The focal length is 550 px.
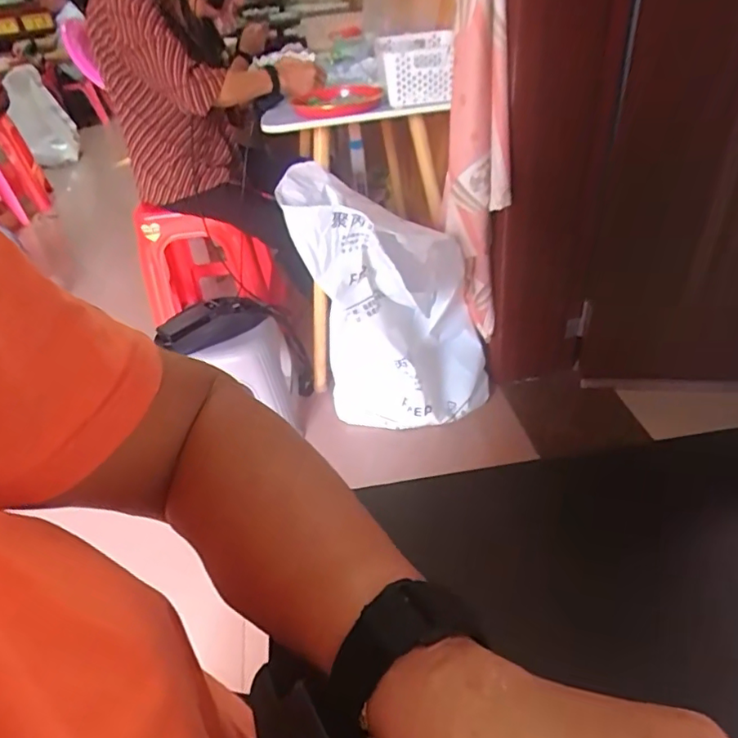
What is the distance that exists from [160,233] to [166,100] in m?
0.404

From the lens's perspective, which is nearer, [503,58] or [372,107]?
[503,58]

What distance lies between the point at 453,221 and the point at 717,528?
1.070 metres

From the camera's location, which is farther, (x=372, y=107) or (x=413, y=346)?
(x=413, y=346)

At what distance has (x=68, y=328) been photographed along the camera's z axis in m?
0.238

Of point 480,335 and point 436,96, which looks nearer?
point 436,96

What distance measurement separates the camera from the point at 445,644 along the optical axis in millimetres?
192

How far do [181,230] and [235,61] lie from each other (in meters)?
0.872

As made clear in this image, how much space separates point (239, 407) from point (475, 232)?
3.510 ft

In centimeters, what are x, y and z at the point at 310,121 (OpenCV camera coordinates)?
(-12.9, -55.2, 122.1)

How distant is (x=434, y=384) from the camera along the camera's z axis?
4.879ft

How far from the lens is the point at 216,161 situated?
1.476 m

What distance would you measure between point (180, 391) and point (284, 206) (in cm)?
89.4

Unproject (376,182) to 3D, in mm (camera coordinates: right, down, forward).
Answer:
(33, -835, 2455)

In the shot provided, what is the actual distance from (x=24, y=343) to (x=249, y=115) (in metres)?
1.572

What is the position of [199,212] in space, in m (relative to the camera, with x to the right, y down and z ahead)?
(-0.448, -0.414, 1.445)

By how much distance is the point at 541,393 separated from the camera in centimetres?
160.6

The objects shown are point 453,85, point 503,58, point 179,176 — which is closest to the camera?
point 503,58

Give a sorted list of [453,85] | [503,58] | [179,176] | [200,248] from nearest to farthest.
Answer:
[503,58] < [453,85] < [179,176] < [200,248]

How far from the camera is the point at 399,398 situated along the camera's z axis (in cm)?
140.8

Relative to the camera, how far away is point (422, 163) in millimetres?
1365

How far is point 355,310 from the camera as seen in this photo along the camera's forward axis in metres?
1.247

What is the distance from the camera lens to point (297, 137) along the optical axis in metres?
1.624
